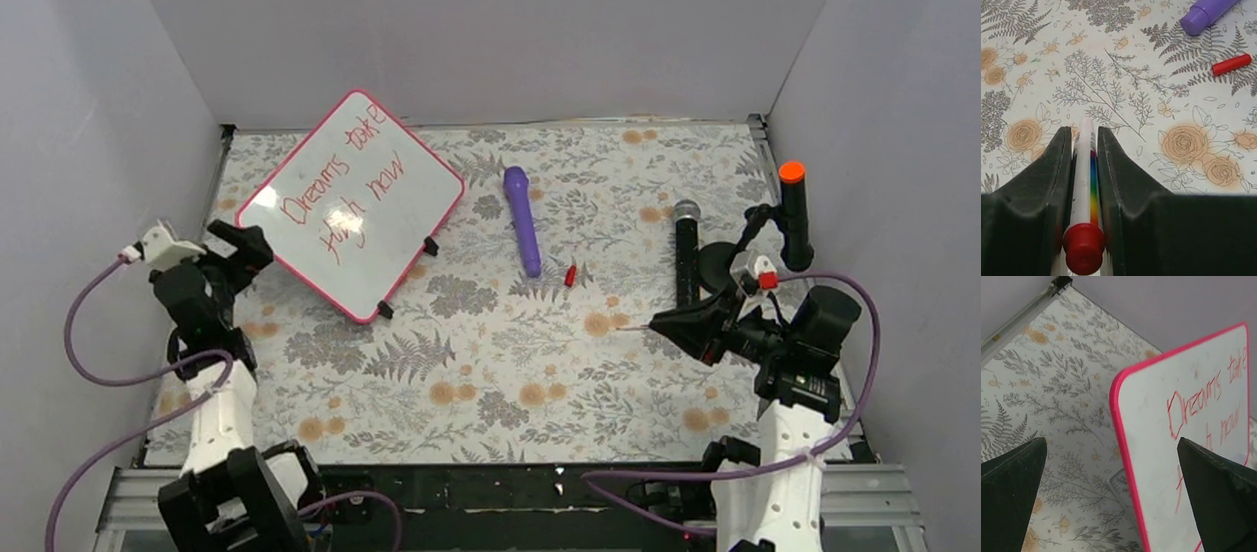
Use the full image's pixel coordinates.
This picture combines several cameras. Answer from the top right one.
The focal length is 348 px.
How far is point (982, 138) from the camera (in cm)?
39.3
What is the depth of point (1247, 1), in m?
0.415
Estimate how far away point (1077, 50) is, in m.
0.435
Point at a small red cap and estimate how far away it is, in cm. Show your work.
Pixel: (1231, 64)
Opposite edges: (1212, 71), (1251, 57)
Span in the image = √((1251 - 1212)² + (71 - 57)²) = 41 px
Real span ≈ 4.2 cm
Depth = focal length · real span / span in the image = 348 · 4.2 / 41 = 35.6 cm
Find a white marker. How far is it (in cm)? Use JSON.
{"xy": [1086, 156], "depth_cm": 12.6}
